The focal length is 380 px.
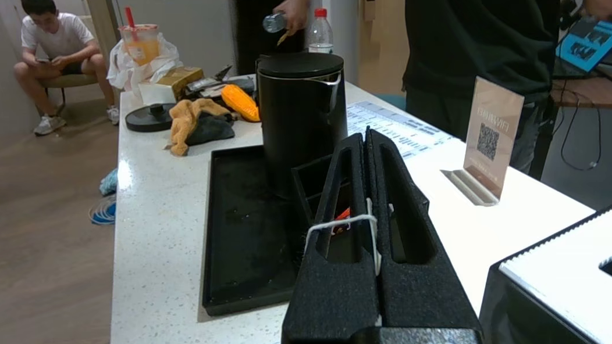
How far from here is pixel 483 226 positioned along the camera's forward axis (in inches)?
18.91

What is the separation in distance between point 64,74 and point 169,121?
2.893 metres

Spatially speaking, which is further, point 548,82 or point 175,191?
point 548,82

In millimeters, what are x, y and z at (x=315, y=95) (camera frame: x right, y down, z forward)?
(13, -100, 485)

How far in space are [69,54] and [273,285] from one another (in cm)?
336.1

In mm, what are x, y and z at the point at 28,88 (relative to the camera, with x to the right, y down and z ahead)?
(-2161, -657, 3059)

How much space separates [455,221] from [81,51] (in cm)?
339.8

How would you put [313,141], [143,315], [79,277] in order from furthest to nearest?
[79,277]
[313,141]
[143,315]

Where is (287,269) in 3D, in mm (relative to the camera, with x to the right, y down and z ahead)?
(-20, 111, 434)

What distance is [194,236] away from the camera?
1.671ft

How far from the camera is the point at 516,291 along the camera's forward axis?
0.667 feet

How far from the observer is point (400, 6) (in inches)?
91.12

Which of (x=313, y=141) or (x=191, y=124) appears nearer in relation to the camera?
(x=313, y=141)

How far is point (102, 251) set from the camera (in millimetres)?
1855

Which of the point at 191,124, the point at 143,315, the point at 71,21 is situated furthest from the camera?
the point at 71,21

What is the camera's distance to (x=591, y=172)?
1392 mm

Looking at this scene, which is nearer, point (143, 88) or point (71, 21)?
point (143, 88)

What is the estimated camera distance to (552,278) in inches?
7.92

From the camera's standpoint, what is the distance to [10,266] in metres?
1.833

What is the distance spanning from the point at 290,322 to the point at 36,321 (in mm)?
1860

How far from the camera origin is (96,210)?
2.179 meters

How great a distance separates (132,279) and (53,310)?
1.440 metres

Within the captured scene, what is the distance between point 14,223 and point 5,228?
45 millimetres
